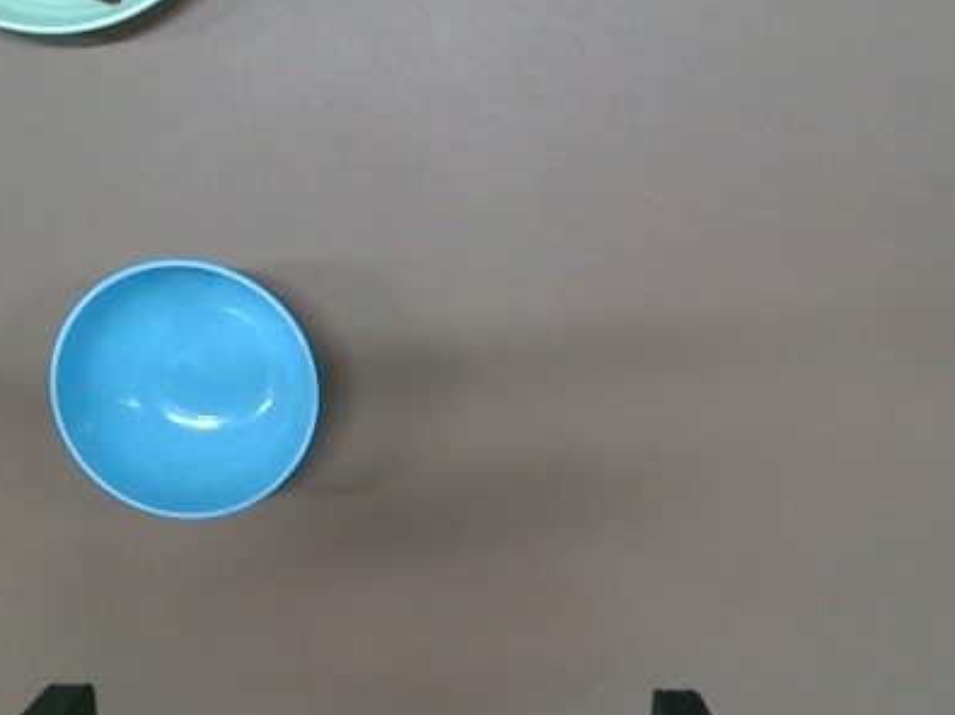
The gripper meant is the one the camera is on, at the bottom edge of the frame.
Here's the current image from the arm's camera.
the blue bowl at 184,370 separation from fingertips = 14 inches
